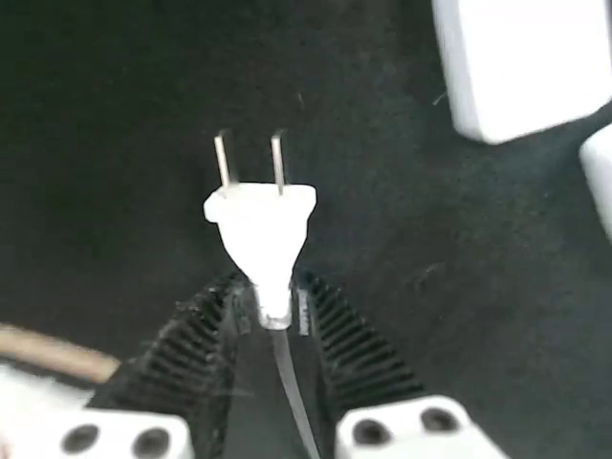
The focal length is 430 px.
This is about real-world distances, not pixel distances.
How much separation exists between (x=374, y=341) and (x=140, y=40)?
92mm

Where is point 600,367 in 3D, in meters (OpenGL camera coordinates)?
(0.111, -0.053, -0.160)

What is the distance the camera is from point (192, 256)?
134mm

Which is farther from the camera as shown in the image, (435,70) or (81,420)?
(435,70)

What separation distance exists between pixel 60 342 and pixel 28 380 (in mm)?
21

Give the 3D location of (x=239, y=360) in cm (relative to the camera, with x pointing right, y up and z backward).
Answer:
(-2.1, -4.7, -15.0)

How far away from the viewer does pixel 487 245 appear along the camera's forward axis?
13.7 cm

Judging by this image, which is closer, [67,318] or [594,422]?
[67,318]

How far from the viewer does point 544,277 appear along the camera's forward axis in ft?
0.47

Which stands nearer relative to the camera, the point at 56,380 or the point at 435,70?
the point at 435,70

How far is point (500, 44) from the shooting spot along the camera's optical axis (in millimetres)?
95

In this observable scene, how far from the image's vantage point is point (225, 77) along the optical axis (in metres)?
0.11

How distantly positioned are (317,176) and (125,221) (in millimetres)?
58

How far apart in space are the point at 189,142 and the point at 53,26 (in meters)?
0.04

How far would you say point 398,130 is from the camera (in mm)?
121

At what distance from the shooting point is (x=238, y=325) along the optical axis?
0.372ft

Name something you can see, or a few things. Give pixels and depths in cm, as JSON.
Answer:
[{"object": "white plug", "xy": [261, 215], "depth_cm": 10.2}, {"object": "white socket block", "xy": [521, 63], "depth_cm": 9.7}]

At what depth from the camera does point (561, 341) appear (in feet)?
0.51
